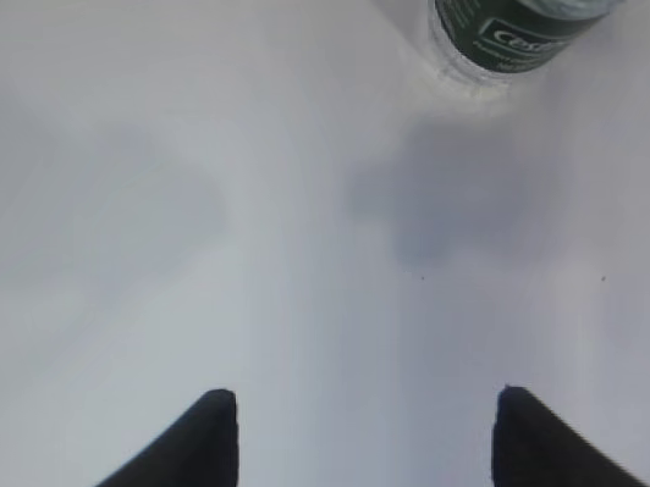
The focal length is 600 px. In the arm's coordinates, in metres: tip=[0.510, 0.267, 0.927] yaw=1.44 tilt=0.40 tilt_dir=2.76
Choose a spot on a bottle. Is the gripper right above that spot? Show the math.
Bottle: pixel (490, 39)
Spot straight below the gripper: (328, 349)
Gap right in the picture ≈ 0.054 m
Gap up in the picture ≈ 0.117 m
Picture right, in the arm's axes = (cos(yaw), sin(yaw)) = (cos(1.44), sin(1.44)) = (0.130, 0.991)
Picture up, in the arm's axes = (-sin(yaw), cos(yaw)) = (-0.991, 0.130)
Move = gap right × picture right + gap up × picture up = 0.054 × (0.130, 0.991) + 0.117 × (-0.991, 0.130) = (-0.109, 0.069) m
New position = tip + move = (0.510, 0.267) + (-0.109, 0.069) = (0.401, 0.336) m
Length of the move = √((-0.109)² + 0.069²) = 0.129 m
Lined up (within 0.02 m)? 0.129 ≥ 0.02, so no
